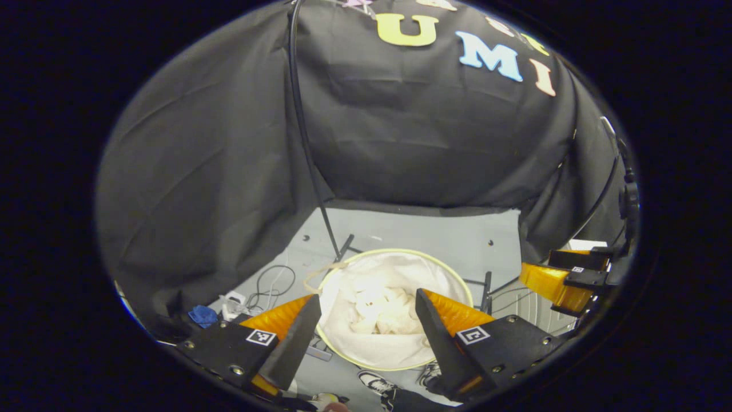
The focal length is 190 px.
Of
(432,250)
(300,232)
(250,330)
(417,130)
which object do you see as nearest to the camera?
(250,330)

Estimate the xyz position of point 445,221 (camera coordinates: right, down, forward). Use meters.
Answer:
(0.539, 0.087, 1.136)

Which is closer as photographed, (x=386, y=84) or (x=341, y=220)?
(x=386, y=84)

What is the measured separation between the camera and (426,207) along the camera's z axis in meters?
1.234

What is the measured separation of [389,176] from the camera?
42.63 inches

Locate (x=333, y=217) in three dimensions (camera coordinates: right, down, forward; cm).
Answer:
(-21.5, 6.2, 123.4)

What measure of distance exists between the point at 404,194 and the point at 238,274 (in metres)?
1.195

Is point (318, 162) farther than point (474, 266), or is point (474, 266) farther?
point (318, 162)

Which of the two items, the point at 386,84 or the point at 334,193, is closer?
the point at 386,84

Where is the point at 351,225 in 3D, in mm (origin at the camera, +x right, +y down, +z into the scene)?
(-89, 114, 1174)

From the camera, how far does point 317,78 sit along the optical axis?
675 millimetres

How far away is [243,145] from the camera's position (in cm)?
67.6

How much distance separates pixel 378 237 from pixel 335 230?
278mm

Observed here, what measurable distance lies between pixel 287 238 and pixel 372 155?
777 millimetres

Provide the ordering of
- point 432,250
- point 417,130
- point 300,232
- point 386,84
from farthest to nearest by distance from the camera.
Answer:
point 300,232 → point 432,250 → point 417,130 → point 386,84

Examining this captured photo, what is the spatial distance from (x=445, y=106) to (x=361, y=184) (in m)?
0.739

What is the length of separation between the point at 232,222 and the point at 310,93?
86.0 cm

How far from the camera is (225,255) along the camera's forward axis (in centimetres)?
73.7

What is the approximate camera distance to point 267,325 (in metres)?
0.080

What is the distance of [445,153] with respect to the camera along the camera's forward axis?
0.889m

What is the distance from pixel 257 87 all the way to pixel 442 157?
3.509 ft

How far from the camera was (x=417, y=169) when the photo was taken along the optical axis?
3.305 feet

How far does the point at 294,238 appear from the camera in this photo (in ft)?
3.653
